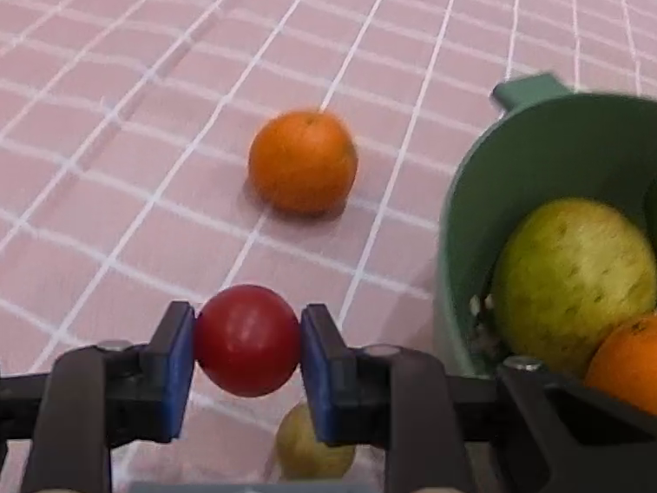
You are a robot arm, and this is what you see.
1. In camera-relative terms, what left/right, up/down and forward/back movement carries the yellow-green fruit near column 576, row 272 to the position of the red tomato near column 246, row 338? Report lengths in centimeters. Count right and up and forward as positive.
[-11.0, -0.2, -5.8]
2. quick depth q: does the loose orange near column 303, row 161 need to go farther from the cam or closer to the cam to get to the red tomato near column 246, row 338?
closer
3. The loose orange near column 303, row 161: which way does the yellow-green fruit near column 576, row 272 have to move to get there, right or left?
left
